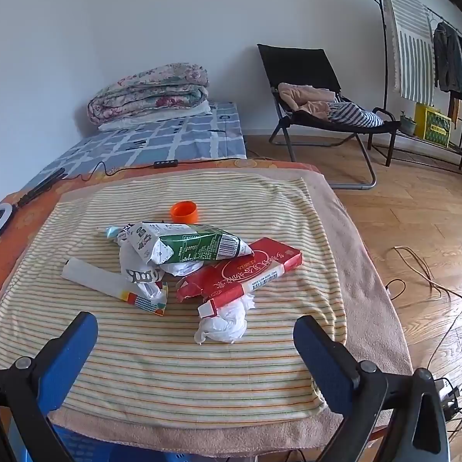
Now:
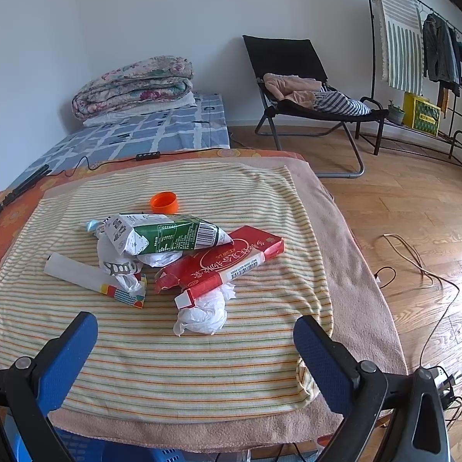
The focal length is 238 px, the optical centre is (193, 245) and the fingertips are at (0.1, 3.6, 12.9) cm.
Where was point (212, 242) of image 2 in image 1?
[233, 253]
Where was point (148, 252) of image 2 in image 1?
[172, 261]
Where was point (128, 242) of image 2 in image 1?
[154, 251]
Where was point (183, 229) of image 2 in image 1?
[206, 239]
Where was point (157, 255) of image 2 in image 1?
[180, 264]
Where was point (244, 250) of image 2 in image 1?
[264, 262]
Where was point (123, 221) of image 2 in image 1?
[147, 230]
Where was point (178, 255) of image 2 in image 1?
[199, 265]
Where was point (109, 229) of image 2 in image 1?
[132, 237]
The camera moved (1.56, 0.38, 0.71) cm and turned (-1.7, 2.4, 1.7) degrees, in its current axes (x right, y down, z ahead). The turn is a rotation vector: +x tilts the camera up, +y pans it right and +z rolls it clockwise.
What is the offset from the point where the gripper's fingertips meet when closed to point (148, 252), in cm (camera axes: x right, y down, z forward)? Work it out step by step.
In image 1: (172, 261)
Lens distortion: too large to triangulate
Depth by eye ≈ 25.7 cm
Right of the camera = (x − centre x) × depth / focal length = (148 − 193) × 25.7 / 238 = -4.9 cm
Down from the camera = (y − centre y) × depth / focal length = (252 − 245) × 25.7 / 238 = 0.8 cm
From the fingertips = (right, down, depth) − fingertips = (-4.9, 0.8, 25.7) − (0.1, 3.6, 12.9) = (-5.0, -2.8, 12.8) cm
Would closing now pinch that exact spot? no
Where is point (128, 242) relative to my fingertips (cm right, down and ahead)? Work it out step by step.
In image 1: (154, 251)
Lens distortion: too large to triangulate
Depth by eye ≈ 23.3 cm
Right of the camera = (x − centre x) × depth / focal length = (128 − 193) × 23.3 / 238 = -6.4 cm
Down from the camera = (y − centre y) × depth / focal length = (242 − 245) × 23.3 / 238 = -0.3 cm
From the fingertips = (right, down, depth) − fingertips = (-6.4, -0.3, 23.3) − (0.1, 3.6, 12.9) = (-6.5, -3.9, 10.4) cm
Would closing now pinch that exact spot? no
